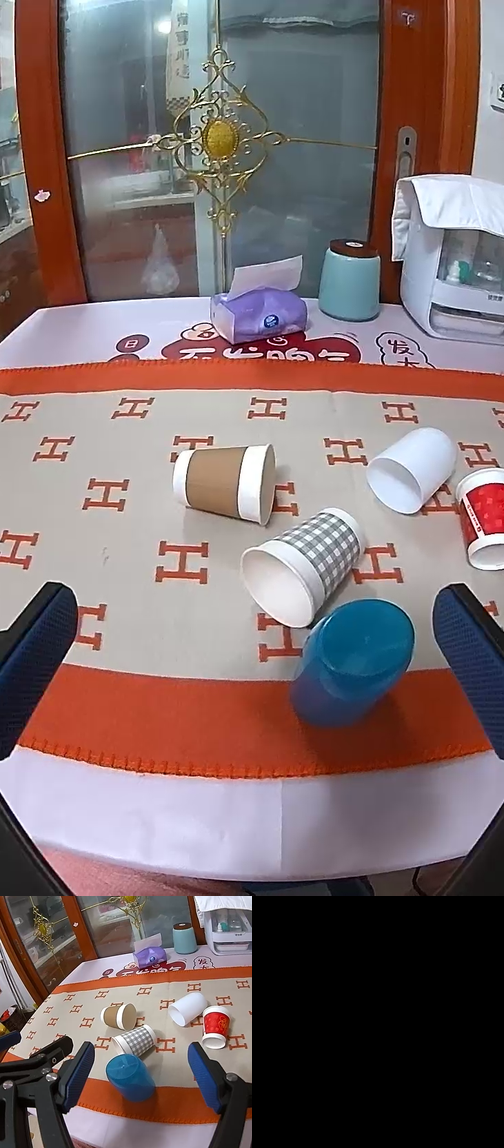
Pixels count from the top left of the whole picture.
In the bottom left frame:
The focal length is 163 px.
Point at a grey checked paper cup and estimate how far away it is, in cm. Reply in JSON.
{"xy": [133, 1040], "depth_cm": 34.1}
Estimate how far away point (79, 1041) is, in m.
0.457
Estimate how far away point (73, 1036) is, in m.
0.479
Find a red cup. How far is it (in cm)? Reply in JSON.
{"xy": [215, 1027], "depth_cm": 31.5}
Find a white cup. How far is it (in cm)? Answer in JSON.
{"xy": [187, 1008], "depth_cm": 38.9}
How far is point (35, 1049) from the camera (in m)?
0.466
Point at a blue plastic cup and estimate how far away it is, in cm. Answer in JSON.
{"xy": [130, 1077], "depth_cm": 23.5}
